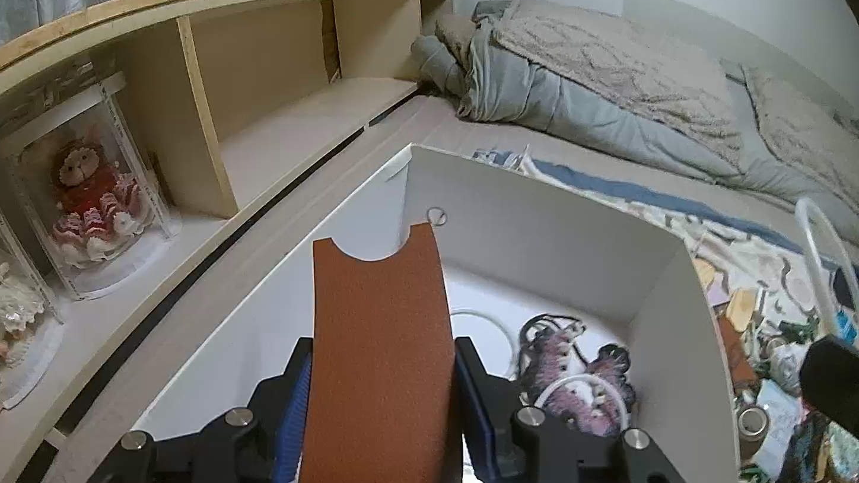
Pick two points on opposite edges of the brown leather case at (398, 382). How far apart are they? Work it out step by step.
Actual size ≈ 4.0 cm
Endpoints: (311, 377), (452, 386)
Size in pixels = √((452 − 311)² + (386 − 377)²) = 141 px
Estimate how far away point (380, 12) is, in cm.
77.9
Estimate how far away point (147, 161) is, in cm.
36.4
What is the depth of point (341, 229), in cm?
22.9
